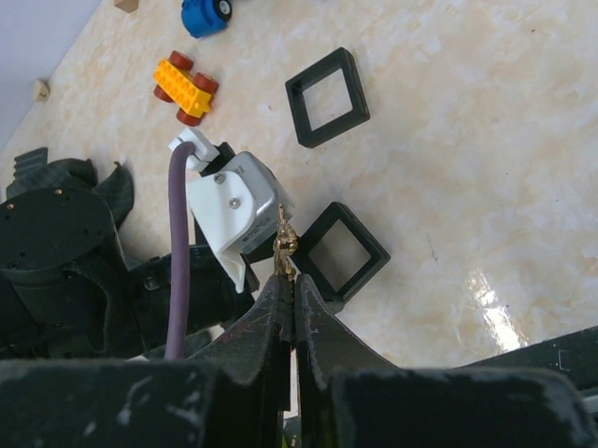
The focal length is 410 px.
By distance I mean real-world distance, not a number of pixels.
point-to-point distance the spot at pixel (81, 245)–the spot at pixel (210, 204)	6.4 centimetres
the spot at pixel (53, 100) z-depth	76.8 centimetres
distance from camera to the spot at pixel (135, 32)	61.1 centimetres
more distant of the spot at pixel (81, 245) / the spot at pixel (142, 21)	the spot at pixel (142, 21)
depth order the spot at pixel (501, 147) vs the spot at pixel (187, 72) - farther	the spot at pixel (187, 72)
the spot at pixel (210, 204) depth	21.6 centimetres
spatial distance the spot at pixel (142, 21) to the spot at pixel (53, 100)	29.3 centimetres
